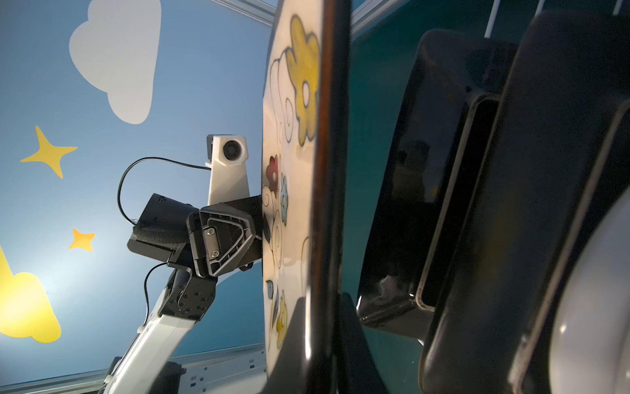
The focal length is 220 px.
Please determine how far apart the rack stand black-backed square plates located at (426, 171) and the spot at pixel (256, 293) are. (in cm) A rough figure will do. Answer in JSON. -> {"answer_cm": 80}
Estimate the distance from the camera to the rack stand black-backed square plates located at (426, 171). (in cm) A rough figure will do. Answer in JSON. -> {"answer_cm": 15}
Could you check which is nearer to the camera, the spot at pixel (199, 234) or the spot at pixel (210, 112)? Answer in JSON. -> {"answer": "spot at pixel (199, 234)"}
